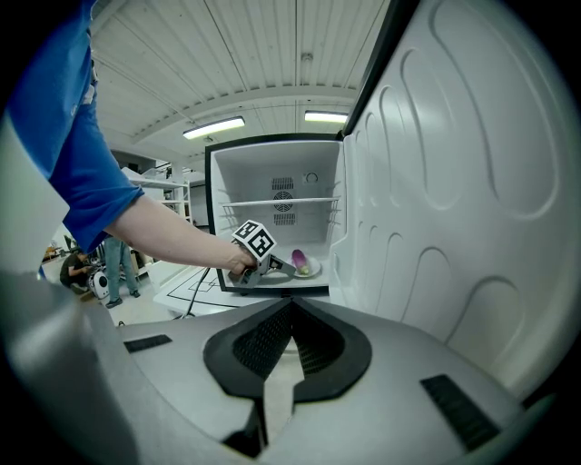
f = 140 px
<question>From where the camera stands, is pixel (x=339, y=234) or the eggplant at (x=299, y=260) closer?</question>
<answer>The closer one is pixel (x=339, y=234).</answer>
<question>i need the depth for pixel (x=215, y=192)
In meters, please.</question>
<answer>Roughly 0.343 meters.</answer>
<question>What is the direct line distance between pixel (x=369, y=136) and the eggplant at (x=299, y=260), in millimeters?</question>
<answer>Roughly 379 millimeters.</answer>
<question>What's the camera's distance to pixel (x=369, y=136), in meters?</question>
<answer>0.165 meters.</answer>
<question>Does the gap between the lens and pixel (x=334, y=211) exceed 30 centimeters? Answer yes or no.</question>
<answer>yes</answer>
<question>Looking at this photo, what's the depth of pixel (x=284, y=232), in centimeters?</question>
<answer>Around 55.8 centimeters.</answer>
